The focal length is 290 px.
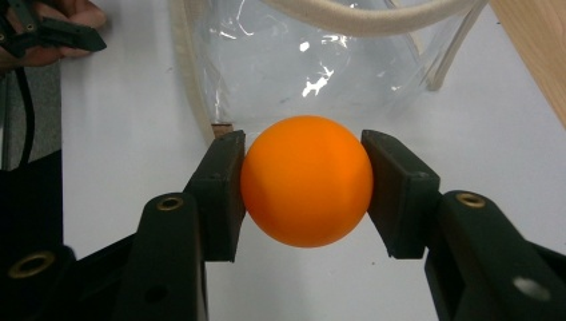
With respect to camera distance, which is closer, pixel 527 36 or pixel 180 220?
pixel 180 220

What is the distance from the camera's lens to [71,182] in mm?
299

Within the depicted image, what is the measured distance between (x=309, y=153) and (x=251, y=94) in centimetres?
24.2

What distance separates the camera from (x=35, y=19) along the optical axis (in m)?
0.23

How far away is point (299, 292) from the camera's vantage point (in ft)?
0.83

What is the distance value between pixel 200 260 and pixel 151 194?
258 millimetres

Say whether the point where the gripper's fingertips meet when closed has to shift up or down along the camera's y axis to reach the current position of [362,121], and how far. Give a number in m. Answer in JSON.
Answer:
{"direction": "up", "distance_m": 0.046}

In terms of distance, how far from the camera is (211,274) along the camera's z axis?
26.3 centimetres

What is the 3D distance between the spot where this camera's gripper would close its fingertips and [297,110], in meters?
0.20

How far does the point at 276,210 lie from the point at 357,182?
0.98 inches

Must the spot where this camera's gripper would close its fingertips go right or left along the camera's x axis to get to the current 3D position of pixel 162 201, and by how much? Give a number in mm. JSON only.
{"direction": "left", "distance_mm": 39}

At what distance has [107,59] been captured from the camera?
0.34 metres

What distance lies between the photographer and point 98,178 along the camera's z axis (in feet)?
0.98

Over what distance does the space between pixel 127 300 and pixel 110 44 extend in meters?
0.39

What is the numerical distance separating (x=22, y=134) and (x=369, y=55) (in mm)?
1389

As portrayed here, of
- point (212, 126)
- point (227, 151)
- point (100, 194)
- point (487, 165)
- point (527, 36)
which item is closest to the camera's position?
point (227, 151)

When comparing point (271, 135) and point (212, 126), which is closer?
point (271, 135)

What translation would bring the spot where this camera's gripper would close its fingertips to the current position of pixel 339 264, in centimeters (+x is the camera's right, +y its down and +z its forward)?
(4.2, 8.6, 14.5)

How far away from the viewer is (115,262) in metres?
0.07

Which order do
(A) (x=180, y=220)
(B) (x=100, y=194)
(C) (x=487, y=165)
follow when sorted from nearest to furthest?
(A) (x=180, y=220) < (C) (x=487, y=165) < (B) (x=100, y=194)

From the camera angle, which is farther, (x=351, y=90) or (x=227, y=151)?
(x=351, y=90)

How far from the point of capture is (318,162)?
85mm

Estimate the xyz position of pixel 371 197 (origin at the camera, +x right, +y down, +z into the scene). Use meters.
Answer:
(0.029, 0.012, 0.096)

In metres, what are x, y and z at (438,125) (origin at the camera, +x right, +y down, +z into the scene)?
(0.155, -0.035, 0.287)

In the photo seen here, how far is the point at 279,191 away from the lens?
0.276 ft

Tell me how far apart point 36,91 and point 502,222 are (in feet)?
5.13

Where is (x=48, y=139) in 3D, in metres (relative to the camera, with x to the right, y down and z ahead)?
(-0.894, -0.078, 1.101)
